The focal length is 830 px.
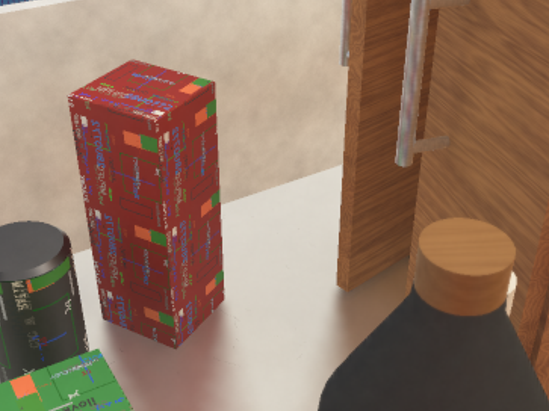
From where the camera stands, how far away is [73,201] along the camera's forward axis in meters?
0.995

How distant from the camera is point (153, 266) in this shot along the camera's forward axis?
0.620 metres

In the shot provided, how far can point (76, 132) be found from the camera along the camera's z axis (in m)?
0.589

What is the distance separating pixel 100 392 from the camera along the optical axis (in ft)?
1.722

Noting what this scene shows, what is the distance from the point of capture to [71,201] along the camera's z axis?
3.261ft

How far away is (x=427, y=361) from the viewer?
10.15 inches
